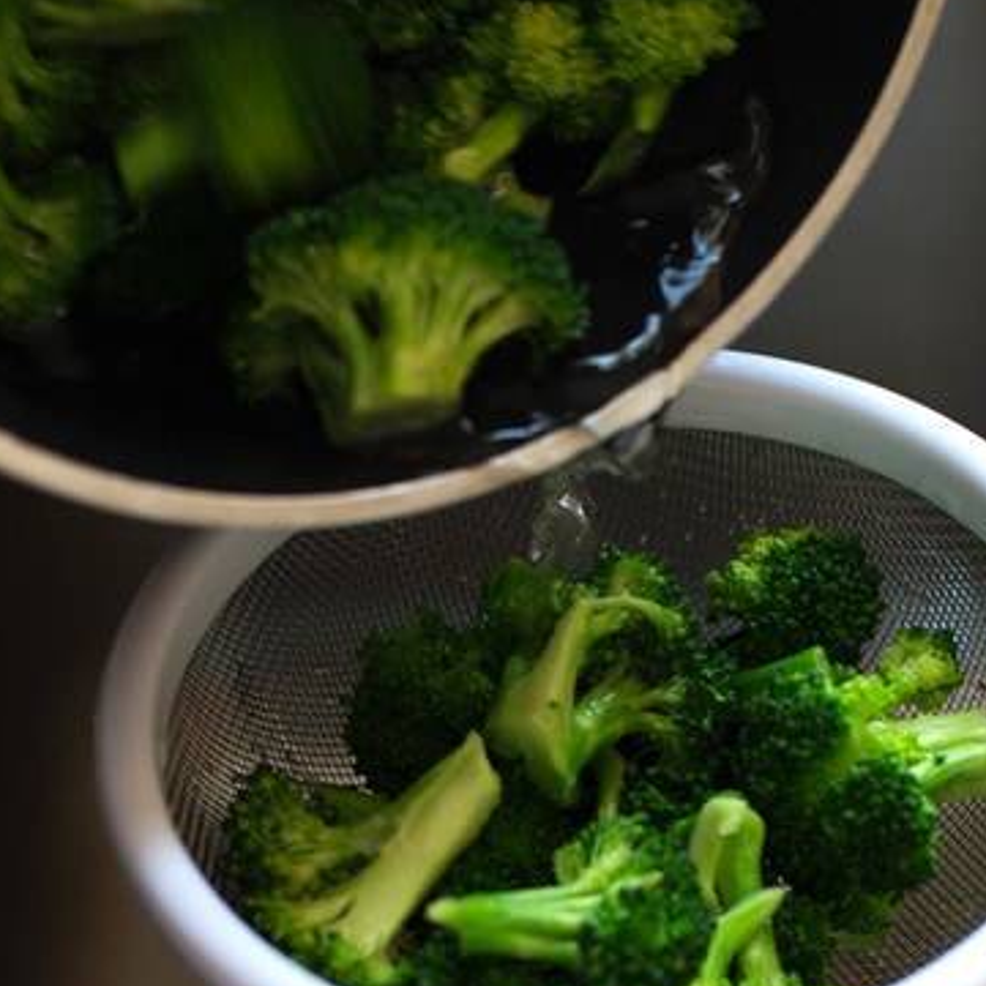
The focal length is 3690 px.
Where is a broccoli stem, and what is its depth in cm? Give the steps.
Location: (419, 848)
Endpoints: (350, 949), (484, 749)
Apparent size = √((484 − 350)² + (949 − 749)²) = 241 px
True size ≈ 4.0 cm
Depth = focal length × true size ÷ apparent size = 3690 × 4.0 ÷ 241 = 61.2 cm
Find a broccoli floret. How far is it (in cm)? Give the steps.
Location: (394, 304)
Endpoints: (230, 342), (566, 263)
Apparent size = √((566 − 230)² + (342 − 263)²) = 345 px
True size ≈ 5.3 cm
Depth = focal length × true size ÷ apparent size = 3690 × 5.3 ÷ 345 = 56.7 cm
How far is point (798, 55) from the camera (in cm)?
59.1
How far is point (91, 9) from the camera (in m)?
0.59
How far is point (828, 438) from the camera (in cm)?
64.9
